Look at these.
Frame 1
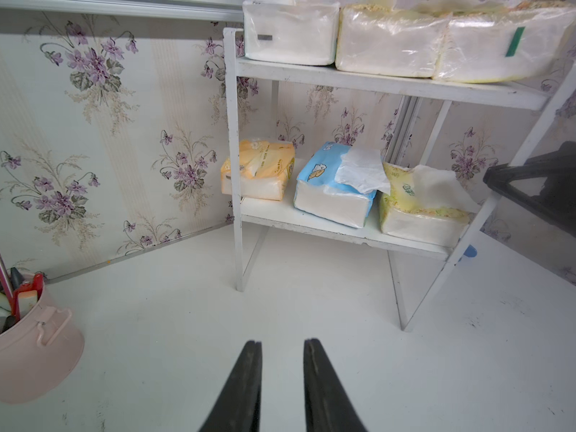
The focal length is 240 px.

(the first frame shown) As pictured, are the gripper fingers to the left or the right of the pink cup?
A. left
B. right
B.
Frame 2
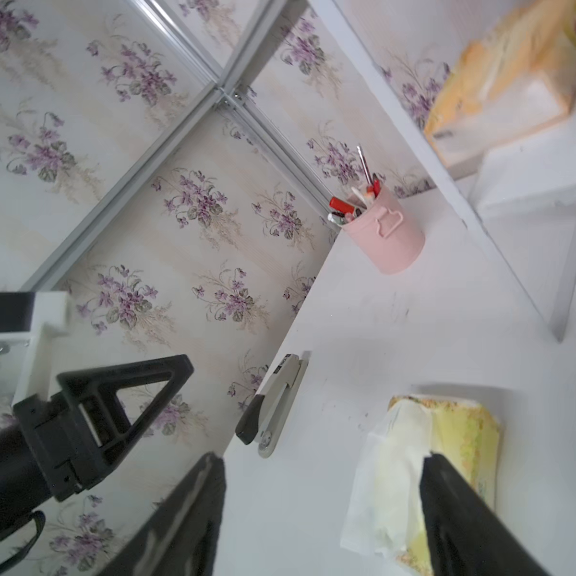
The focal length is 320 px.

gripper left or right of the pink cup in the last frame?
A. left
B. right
A.
